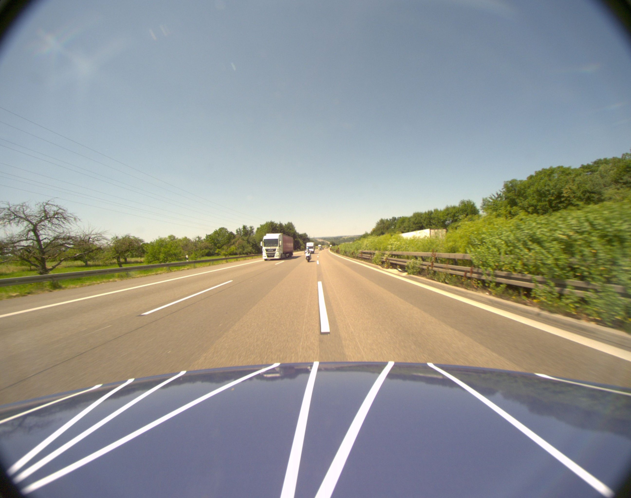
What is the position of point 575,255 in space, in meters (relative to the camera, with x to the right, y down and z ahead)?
(5.18, 0.09, 4.44)

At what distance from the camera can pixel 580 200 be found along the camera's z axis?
2590 cm

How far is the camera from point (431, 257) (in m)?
9.73

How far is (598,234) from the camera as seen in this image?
378 centimetres

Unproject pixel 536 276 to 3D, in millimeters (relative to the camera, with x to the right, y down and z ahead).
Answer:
(4933, 554, 4963)

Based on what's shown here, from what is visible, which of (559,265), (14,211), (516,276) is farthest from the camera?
(14,211)

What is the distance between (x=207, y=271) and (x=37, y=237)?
21.3m

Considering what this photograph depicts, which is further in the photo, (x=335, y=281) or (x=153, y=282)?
(x=153, y=282)

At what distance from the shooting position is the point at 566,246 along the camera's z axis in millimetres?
4604

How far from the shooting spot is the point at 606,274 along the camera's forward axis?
3.71m

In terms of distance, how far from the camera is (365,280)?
1097 centimetres

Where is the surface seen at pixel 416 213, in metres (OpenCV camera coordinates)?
(32.76, -12.52, 73.01)

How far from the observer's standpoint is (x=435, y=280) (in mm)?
9025

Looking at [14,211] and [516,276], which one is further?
[14,211]

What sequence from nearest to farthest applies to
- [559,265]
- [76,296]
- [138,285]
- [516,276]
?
[559,265] → [516,276] → [76,296] → [138,285]

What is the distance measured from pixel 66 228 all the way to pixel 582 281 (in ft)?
135

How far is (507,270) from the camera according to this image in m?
5.57

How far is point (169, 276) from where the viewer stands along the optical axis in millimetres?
15724

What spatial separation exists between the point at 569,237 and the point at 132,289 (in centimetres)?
1564

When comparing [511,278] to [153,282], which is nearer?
[511,278]

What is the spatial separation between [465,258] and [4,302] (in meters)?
17.5

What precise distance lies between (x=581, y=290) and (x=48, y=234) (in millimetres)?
42572

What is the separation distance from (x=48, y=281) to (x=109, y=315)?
7.93m
